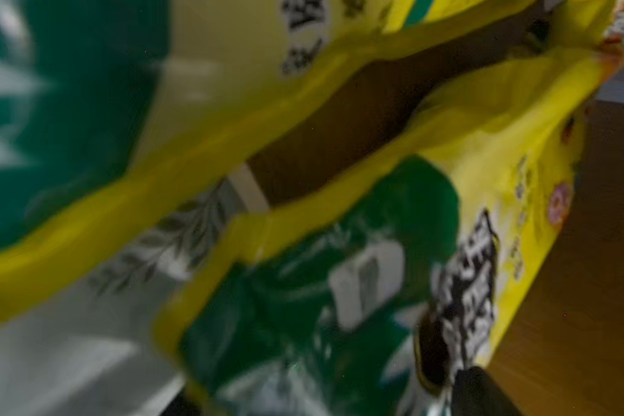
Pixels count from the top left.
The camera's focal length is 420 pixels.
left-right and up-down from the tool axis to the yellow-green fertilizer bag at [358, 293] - 1 millimetre to the right, then 40 millimetres up
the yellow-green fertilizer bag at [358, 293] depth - 65 millimetres
